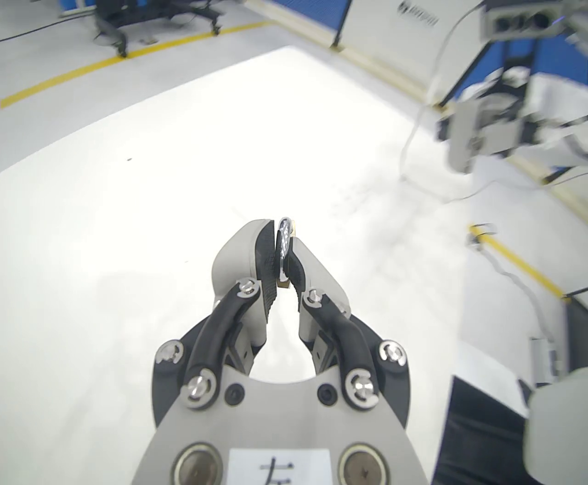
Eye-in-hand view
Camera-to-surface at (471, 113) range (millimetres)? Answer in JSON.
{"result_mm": 197}

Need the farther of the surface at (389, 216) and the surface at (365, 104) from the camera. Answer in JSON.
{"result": "surface at (365, 104)"}

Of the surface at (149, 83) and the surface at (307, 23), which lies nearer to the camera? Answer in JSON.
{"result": "surface at (149, 83)"}

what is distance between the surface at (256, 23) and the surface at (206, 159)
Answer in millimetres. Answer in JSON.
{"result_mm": 3233}

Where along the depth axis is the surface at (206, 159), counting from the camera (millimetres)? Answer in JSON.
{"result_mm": 311}

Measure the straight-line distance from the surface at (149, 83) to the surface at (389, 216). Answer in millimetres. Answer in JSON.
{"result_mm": 1890}

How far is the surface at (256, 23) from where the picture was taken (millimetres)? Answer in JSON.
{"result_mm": 2415}

